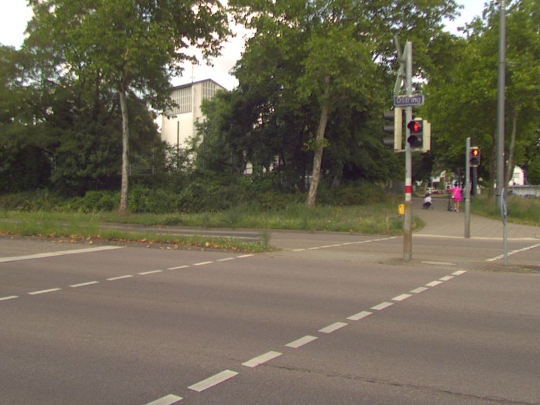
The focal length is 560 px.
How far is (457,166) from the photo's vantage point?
76332mm

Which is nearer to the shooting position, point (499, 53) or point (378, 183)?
point (499, 53)

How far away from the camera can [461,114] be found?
119 ft

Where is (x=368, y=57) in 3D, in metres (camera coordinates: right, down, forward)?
(3.68, -5.36, 21.82)

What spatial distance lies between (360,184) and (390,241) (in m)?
20.0

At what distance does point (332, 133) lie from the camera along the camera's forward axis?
32754 millimetres

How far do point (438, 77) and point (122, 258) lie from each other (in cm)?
1801

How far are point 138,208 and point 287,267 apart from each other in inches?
770

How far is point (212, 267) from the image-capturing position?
34.0ft

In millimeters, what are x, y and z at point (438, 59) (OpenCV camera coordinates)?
(7429, -6241, 26005)

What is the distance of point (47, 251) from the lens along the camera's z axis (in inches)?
483

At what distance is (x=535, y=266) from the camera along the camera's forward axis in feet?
37.8

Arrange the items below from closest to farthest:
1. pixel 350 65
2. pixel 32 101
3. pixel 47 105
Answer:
pixel 350 65 < pixel 32 101 < pixel 47 105

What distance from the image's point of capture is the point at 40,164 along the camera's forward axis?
32.7 metres

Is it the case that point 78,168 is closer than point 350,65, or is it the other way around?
point 350,65

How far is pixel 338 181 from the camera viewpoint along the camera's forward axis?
121ft

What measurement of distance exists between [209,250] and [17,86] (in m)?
20.8

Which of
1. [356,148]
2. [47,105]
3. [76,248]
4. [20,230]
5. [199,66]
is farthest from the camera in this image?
[356,148]

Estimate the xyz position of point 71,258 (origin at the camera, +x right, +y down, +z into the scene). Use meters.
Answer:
(-4.01, 1.11, 11.05)

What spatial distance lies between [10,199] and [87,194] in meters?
4.24

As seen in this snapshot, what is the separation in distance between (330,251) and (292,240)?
371 centimetres

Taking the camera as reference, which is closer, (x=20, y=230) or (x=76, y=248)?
(x=76, y=248)

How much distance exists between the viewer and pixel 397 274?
32.7 feet
